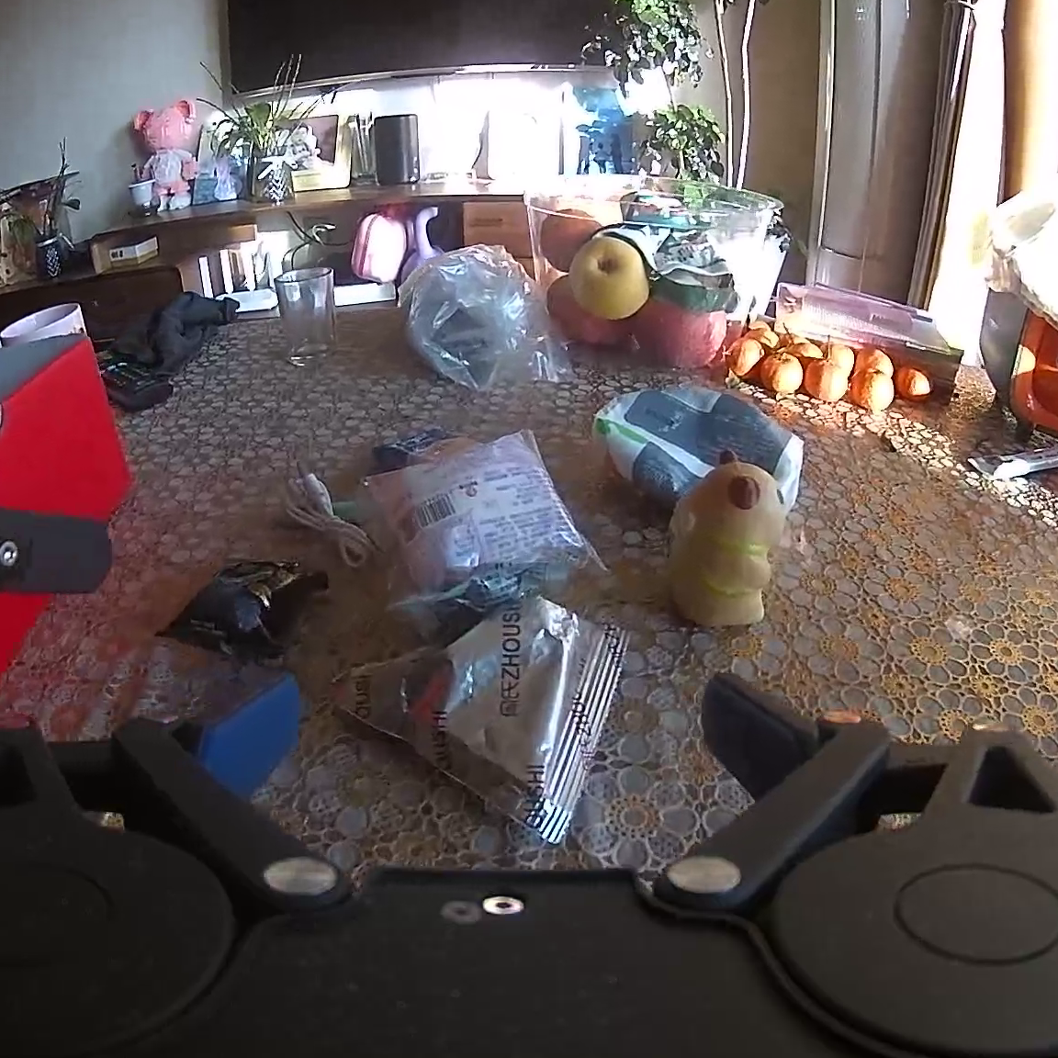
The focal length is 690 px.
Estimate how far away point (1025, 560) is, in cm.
33.1
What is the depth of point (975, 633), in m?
0.28
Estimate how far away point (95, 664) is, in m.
0.28
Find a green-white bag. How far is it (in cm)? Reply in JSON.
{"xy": [695, 440], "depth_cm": 37.4}
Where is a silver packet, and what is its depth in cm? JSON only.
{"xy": [512, 702], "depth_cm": 22.9}
